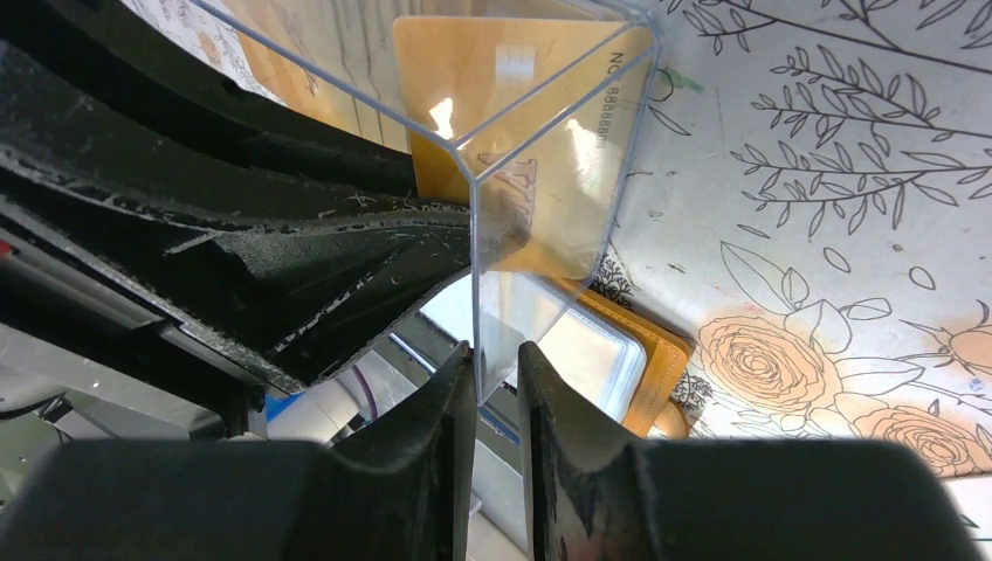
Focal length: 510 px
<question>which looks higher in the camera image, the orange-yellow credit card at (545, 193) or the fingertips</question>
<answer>the orange-yellow credit card at (545, 193)</answer>
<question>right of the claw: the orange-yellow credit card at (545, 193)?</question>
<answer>yes</answer>
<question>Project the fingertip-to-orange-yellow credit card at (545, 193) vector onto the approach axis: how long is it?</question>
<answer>0.6 inches</answer>
